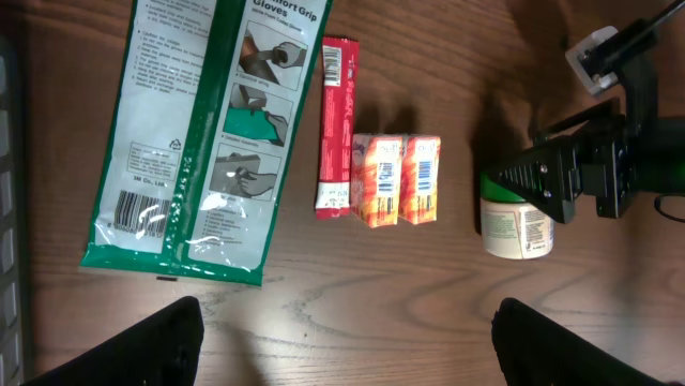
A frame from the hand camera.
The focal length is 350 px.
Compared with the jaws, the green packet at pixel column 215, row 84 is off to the left.
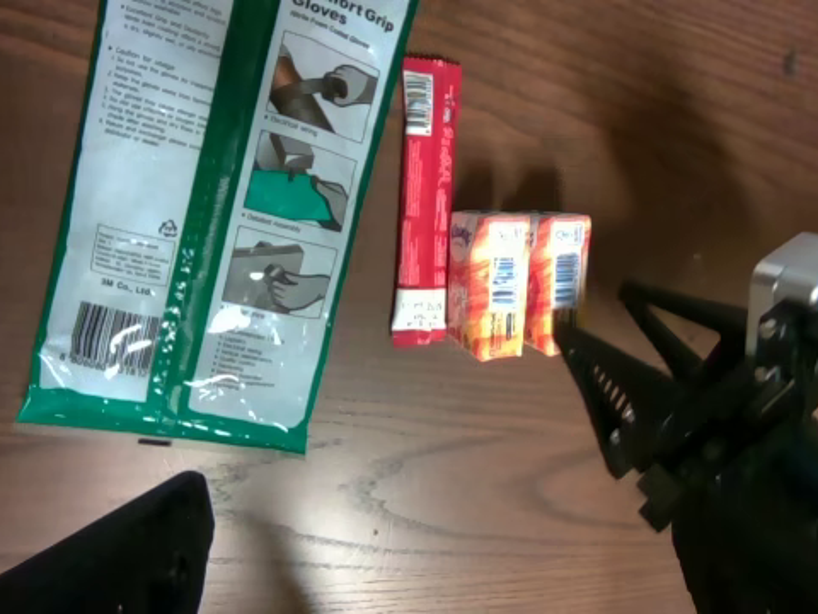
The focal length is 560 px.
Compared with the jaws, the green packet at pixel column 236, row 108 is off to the left.
